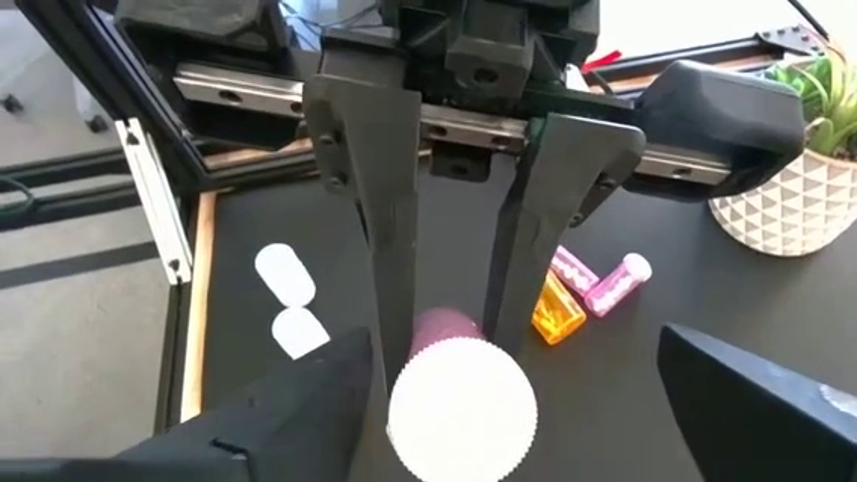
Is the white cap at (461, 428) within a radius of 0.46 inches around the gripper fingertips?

no

